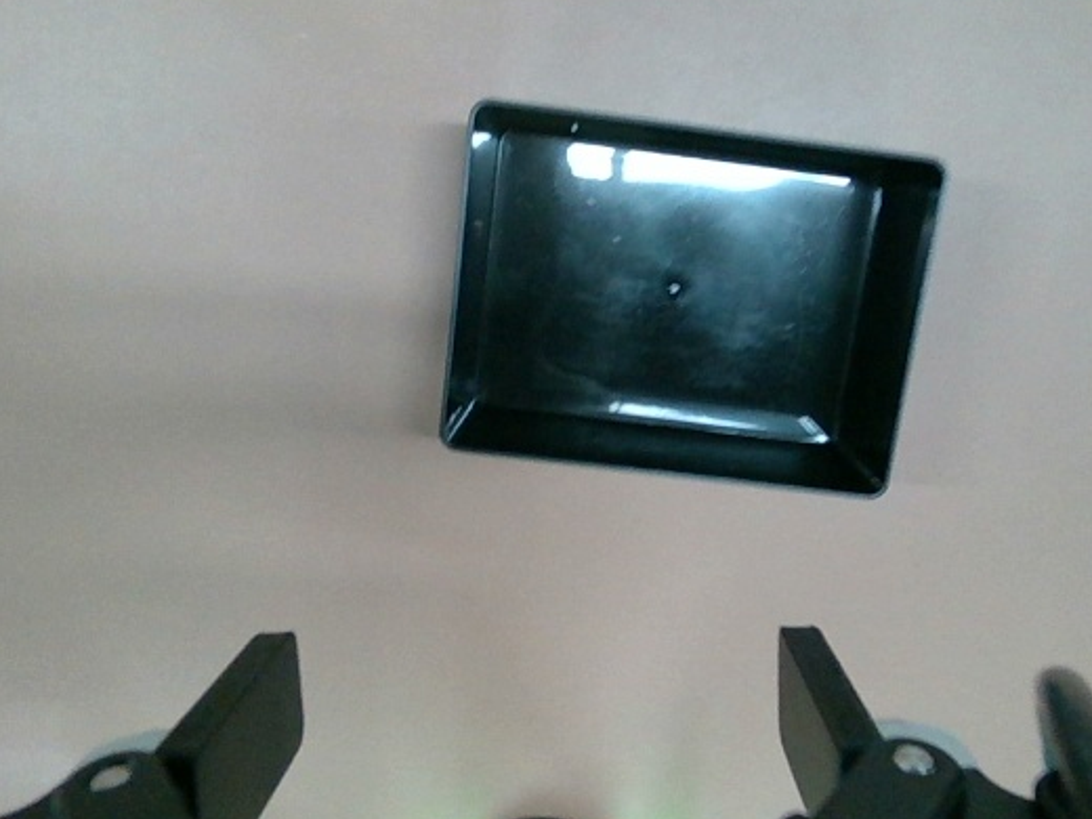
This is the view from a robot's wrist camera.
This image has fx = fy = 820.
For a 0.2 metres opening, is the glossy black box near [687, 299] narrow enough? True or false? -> false
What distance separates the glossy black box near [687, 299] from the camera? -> About 25.8 inches.
